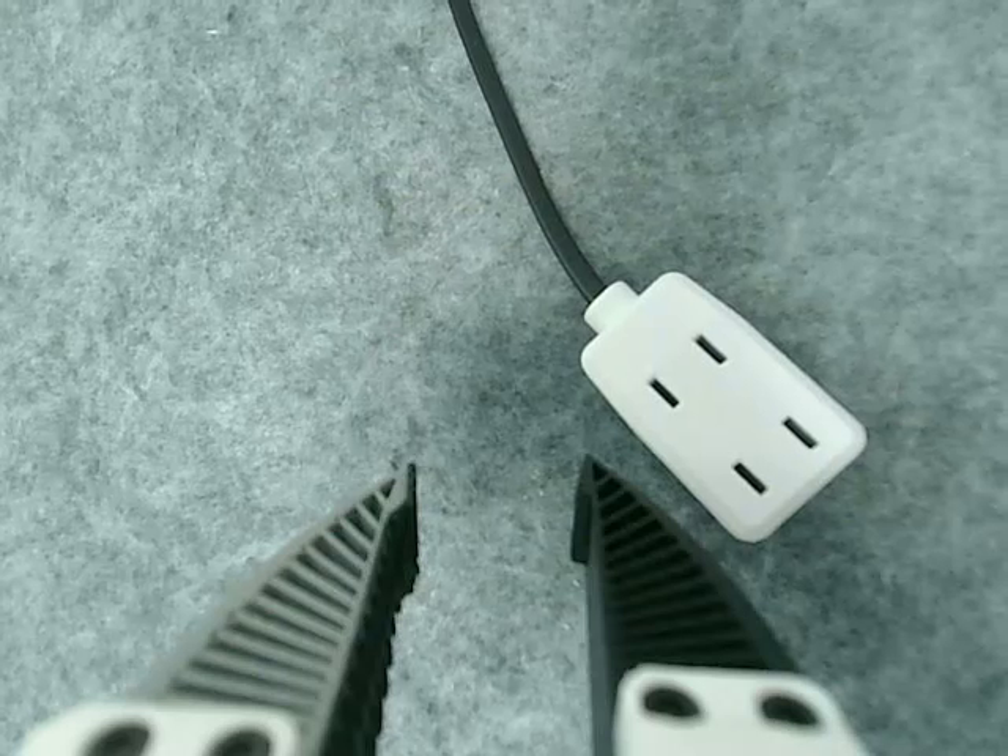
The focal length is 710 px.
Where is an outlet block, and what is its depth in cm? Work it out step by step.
Position in the image: (725, 407)
Edge pixels: (610, 285), (812, 496)
Size in pixels = √((812 - 610)² + (496 - 285)²) = 292 px
True size ≈ 5.5 cm
Depth = focal length × true size / size in pixels = 710 × 5.5 / 292 = 13.4 cm
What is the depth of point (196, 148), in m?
0.189
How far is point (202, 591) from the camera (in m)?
0.177
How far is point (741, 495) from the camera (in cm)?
12.8
